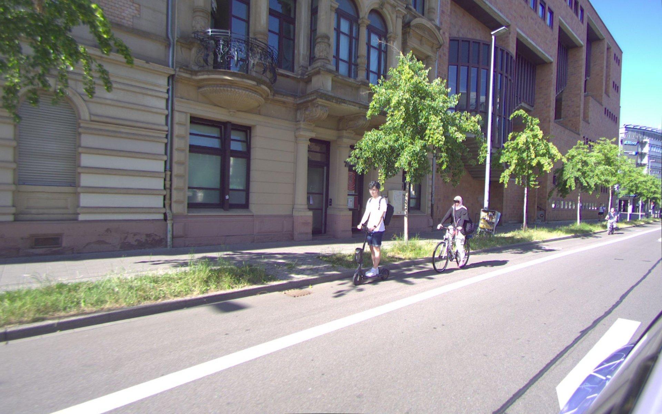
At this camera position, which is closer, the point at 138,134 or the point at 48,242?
the point at 48,242

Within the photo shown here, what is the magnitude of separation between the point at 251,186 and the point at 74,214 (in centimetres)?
453

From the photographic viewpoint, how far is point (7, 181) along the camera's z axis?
7050mm

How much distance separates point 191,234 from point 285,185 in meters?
3.31

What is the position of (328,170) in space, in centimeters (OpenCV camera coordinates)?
(8, -119, 1294)

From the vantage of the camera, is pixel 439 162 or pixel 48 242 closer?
pixel 48 242

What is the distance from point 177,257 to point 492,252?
971 centimetres

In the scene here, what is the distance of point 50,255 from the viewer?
7315 millimetres

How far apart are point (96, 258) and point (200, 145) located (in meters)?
3.90

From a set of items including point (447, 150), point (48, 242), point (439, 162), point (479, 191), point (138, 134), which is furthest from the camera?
point (479, 191)

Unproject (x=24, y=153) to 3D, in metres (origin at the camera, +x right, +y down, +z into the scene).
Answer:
(-6.60, -1.05, 7.49)

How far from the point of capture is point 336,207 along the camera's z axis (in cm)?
1268

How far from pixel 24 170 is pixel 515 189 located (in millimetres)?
27806

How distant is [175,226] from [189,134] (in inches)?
99.7

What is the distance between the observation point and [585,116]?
33.6m

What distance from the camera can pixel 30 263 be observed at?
259 inches

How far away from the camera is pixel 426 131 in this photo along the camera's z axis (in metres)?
9.11

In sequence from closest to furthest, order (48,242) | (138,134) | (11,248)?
(11,248)
(48,242)
(138,134)

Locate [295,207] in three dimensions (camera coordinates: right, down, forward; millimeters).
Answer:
(-1037, 147, 11386)

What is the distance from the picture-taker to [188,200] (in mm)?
9617

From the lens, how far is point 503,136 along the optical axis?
18822 millimetres

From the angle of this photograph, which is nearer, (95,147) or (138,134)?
(95,147)

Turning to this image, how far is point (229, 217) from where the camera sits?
393 inches
